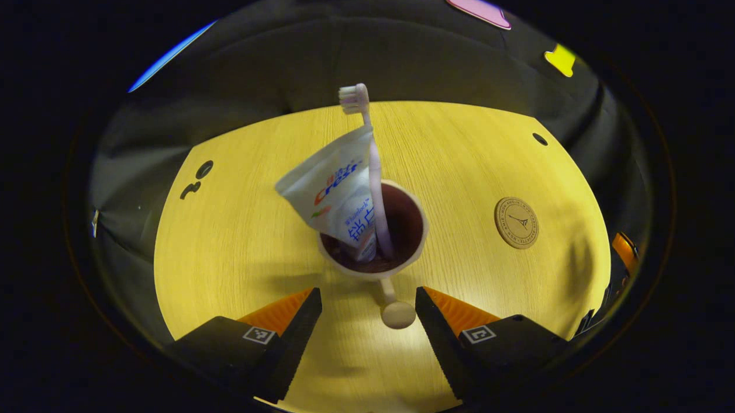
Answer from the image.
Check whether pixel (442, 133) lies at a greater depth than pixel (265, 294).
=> Yes
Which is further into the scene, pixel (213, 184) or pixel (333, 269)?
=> Pixel (213, 184)
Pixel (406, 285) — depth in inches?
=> 7.4 inches
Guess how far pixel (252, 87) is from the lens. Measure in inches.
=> 9.2 inches
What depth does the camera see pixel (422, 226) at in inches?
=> 4.9 inches
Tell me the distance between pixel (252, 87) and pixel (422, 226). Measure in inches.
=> 15.4 inches
